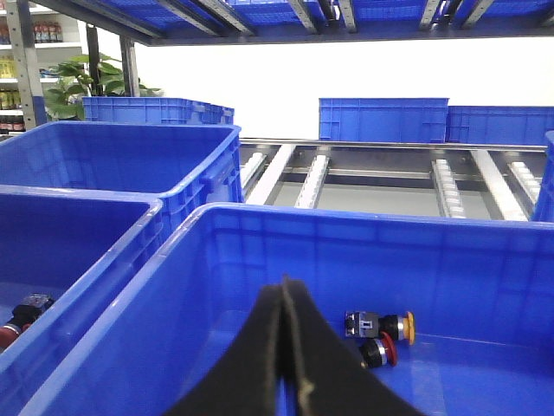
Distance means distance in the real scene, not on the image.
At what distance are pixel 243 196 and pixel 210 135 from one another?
0.131 meters

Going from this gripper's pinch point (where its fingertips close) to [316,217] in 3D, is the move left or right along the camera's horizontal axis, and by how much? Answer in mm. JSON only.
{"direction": "right", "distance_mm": 39}

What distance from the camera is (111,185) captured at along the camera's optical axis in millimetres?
917

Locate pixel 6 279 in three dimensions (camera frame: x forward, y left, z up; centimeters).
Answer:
(62.4, 40.0, -11.7)

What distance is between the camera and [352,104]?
129.0 centimetres

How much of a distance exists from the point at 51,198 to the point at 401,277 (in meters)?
0.438

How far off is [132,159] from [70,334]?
57.0cm

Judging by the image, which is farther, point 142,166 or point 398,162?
point 398,162

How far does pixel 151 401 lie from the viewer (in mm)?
393

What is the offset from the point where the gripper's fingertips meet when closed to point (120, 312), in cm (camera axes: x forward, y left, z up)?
(22.4, 12.8, -5.9)

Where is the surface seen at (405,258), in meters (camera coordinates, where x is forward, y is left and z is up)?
(0.466, -0.137, -0.065)

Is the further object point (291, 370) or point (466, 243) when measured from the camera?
point (466, 243)

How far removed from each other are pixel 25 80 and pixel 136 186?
83.4cm

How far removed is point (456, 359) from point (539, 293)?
0.111 meters

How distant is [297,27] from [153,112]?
669mm

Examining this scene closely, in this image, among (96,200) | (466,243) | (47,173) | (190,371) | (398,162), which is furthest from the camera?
(398,162)

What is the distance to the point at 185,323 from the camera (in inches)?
17.94

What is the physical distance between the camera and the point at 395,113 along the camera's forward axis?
4.165 feet

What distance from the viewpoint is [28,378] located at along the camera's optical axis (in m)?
0.312

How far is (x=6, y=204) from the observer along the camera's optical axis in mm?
564

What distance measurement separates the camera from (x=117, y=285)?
0.419 meters

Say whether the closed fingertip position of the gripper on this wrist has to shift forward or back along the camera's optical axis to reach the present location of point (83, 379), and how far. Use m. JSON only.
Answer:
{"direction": "forward", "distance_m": 0.179}

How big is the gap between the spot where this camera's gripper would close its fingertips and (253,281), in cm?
42.1

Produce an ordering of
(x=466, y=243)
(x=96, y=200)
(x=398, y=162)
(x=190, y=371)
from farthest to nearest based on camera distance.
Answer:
(x=398, y=162) > (x=96, y=200) > (x=190, y=371) > (x=466, y=243)

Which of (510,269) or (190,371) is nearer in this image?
(510,269)

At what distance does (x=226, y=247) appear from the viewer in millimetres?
518

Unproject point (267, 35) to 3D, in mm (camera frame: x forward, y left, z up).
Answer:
(1763, 55, 677)
